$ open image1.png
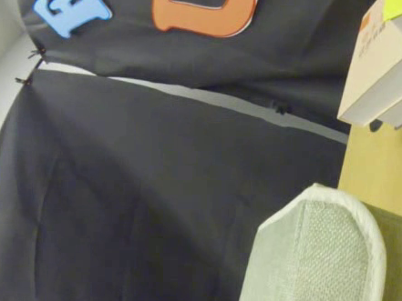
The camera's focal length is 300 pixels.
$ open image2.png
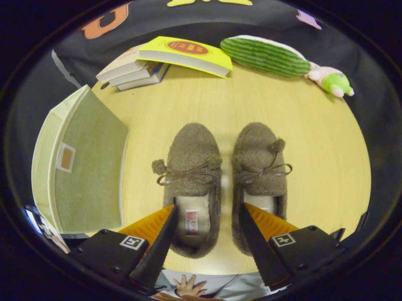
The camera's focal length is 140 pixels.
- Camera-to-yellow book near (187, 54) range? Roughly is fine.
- 28 cm
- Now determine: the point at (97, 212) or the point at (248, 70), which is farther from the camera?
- the point at (248, 70)
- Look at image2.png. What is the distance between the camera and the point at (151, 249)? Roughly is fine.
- 6 cm
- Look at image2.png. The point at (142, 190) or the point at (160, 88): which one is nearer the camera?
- the point at (142, 190)
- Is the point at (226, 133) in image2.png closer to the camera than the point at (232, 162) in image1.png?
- yes
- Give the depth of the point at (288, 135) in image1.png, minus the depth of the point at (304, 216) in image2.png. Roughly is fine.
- 74 cm
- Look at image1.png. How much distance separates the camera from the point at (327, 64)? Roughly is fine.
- 70 cm
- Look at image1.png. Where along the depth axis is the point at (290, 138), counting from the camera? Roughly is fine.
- 93 cm
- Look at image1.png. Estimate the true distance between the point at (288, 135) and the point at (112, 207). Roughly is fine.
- 67 cm
